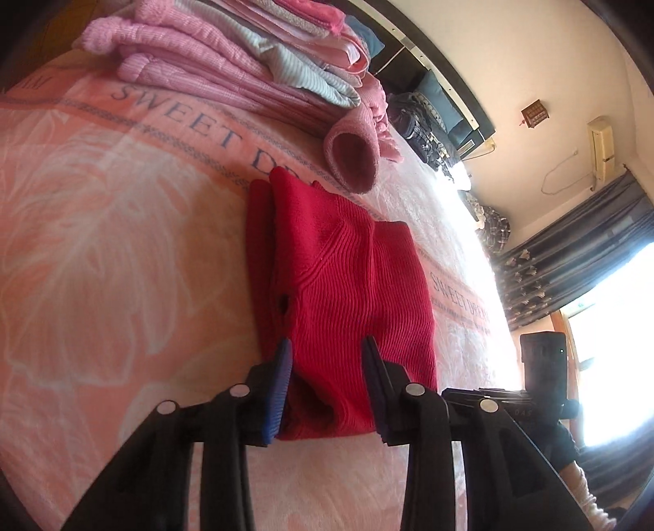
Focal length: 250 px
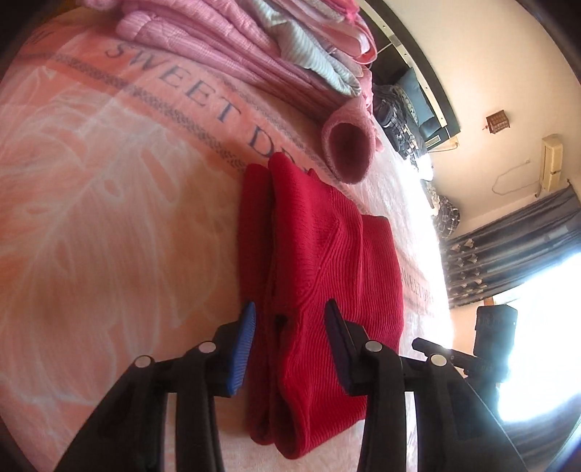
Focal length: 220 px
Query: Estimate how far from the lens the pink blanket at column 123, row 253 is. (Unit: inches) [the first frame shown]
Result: ~5.1 inches.
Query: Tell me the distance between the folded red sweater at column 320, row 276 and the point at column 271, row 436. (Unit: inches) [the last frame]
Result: ~4.9 inches.
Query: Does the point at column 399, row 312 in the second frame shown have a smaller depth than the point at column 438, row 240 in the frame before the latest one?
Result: Yes.
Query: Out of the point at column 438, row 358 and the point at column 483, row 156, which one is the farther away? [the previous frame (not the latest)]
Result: The point at column 483, row 156.
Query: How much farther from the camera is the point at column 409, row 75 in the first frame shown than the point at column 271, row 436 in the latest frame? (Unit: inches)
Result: 39.5 inches.
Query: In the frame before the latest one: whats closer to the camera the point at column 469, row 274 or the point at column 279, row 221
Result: The point at column 279, row 221.
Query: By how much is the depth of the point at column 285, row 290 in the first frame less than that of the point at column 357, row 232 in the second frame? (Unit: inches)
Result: 2.8 inches.
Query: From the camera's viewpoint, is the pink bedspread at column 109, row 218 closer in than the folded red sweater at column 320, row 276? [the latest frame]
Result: Yes.
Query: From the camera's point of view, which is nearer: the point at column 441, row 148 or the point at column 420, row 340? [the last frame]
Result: The point at column 420, row 340.
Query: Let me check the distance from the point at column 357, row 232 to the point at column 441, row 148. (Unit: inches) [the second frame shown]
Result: ~79.7 inches.
